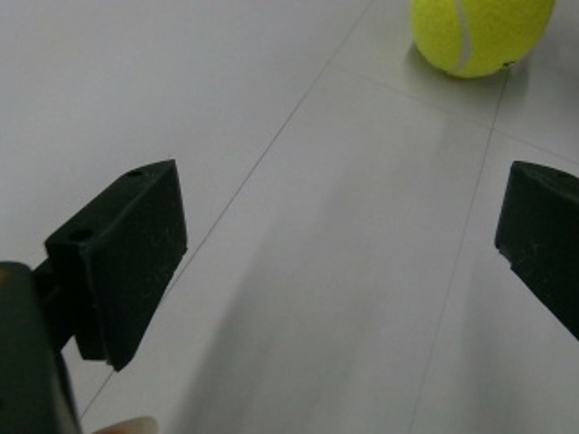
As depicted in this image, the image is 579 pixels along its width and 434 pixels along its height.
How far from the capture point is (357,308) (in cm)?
14.1

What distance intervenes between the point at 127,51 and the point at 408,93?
0.146 meters

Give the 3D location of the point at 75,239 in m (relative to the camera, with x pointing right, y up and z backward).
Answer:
(-0.035, -0.004, -0.067)

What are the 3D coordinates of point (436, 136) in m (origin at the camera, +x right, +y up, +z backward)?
(0.073, 0.040, -0.188)

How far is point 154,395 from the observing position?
12.2 centimetres

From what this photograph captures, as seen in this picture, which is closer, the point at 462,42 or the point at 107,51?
the point at 462,42

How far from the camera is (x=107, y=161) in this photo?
6.59 inches

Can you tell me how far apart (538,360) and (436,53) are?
0.145m

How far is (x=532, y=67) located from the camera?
22.3 cm

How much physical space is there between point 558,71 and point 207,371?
25.1cm

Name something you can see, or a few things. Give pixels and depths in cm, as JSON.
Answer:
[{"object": "ball", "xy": [482, 33], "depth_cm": 17.1}]

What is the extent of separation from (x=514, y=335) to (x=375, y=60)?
0.511 ft

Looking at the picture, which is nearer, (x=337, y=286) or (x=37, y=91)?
(x=337, y=286)

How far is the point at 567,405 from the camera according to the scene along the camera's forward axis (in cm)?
12.7

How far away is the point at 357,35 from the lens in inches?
8.90

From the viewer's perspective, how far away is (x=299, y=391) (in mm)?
125

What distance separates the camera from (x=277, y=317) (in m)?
0.138

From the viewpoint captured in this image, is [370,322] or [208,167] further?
[208,167]
